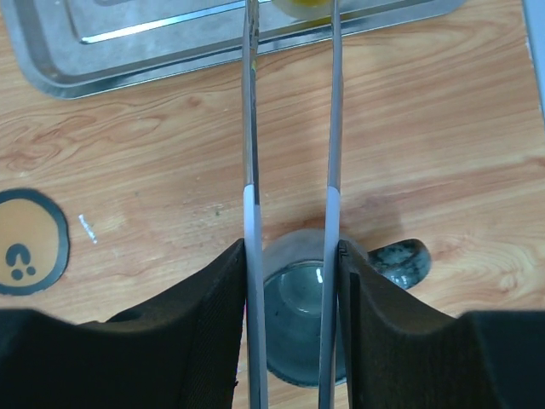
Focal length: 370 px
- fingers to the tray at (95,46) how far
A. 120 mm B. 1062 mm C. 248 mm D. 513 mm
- C.
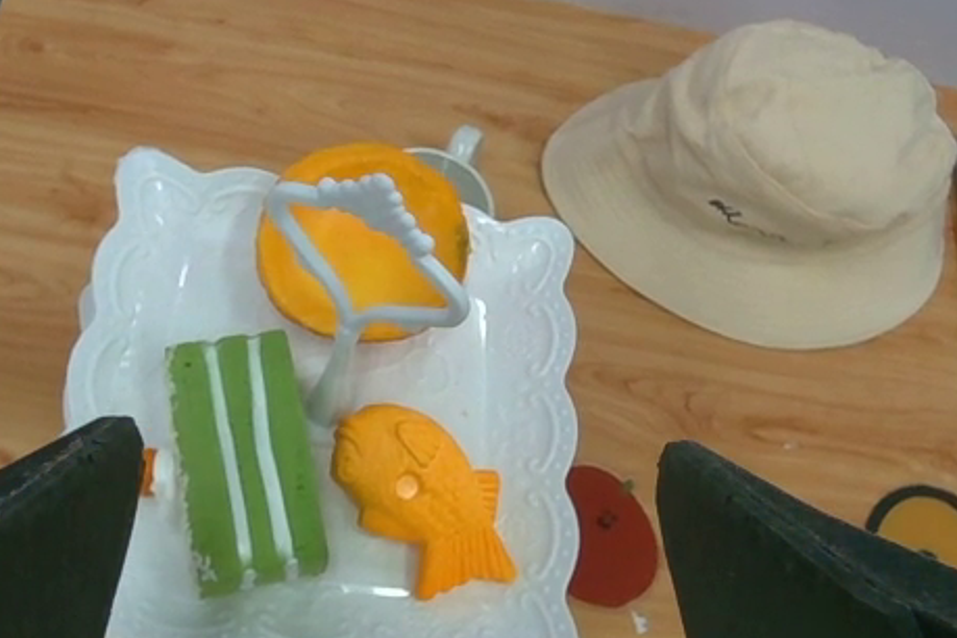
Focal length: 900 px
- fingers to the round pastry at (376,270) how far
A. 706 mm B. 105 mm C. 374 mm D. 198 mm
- B.
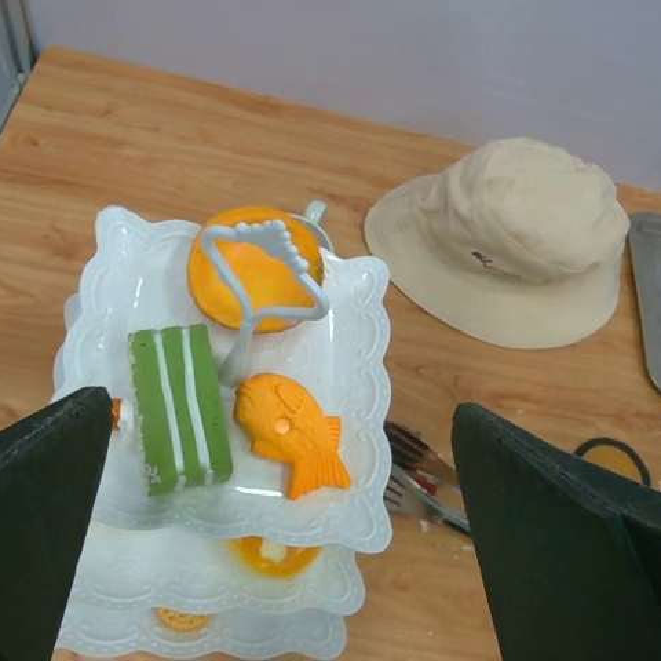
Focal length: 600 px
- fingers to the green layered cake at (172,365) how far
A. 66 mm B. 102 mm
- B.
